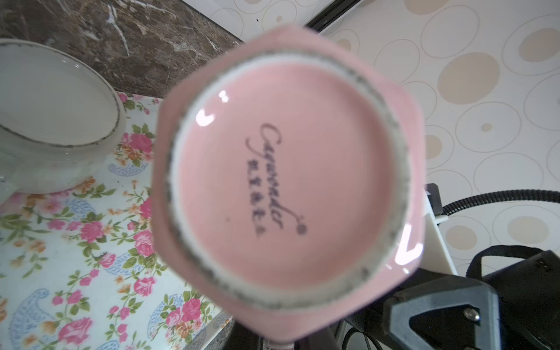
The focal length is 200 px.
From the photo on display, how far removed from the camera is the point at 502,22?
413 millimetres

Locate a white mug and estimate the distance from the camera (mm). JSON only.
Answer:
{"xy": [45, 121], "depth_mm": 126}

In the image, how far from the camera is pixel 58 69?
0.139 m

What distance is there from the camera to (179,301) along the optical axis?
0.086m

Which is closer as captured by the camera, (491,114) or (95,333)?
(95,333)

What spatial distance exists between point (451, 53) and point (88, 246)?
0.726 metres

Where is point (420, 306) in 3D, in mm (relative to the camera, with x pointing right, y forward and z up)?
(81, 111, -70)

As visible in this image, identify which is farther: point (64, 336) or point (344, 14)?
point (344, 14)

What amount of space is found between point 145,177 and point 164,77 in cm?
16.2

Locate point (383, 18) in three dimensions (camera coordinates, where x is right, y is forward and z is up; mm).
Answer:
(282, 522, 391)

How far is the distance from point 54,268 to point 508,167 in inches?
29.48

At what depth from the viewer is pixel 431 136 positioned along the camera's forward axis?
49.6 centimetres

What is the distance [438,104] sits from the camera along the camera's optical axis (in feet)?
1.579

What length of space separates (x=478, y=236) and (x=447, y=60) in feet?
1.311

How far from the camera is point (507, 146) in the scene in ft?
1.401

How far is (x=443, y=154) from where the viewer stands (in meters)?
0.486

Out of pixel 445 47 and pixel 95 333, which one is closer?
pixel 95 333

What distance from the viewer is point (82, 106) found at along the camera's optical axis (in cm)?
14.3
